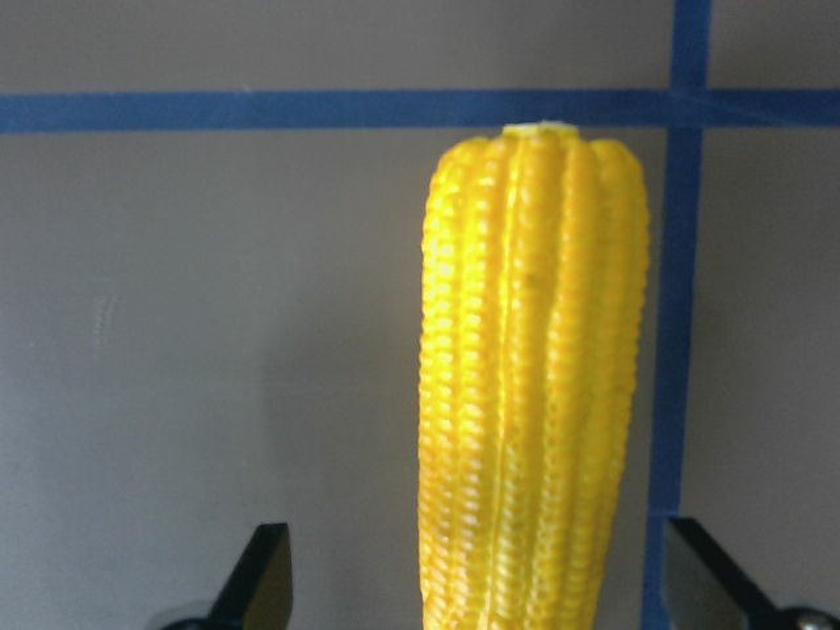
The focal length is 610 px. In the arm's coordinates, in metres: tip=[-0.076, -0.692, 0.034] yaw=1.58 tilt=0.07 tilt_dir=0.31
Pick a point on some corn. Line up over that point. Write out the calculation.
Corn: at (534, 229)
Where the gripper would land: (470, 534)
Offset right in the picture ≈ 0.013 m
Offset up in the picture ≈ 0.081 m
Picture right, in the arm's axes = (cos(yaw), sin(yaw)) = (cos(1.58), sin(1.58)) = (-0.009, 1.000)
Picture up, in the arm's axes = (-sin(yaw), cos(yaw)) = (-1.000, -0.009)
Move = offset right * picture right + offset up * picture up = 0.013 * (-0.009, 1.000) + 0.081 * (-1.000, -0.009) = (-0.081, 0.012) m
Target = tip + move = (-0.076, -0.692) + (-0.081, 0.012) = (-0.157, -0.680) m
Distance to move = sqrt((-0.081)^2 + 0.012^2) = 0.082 m
Already lined up (within 0.02 m)? 0.082 >= 0.02, so no
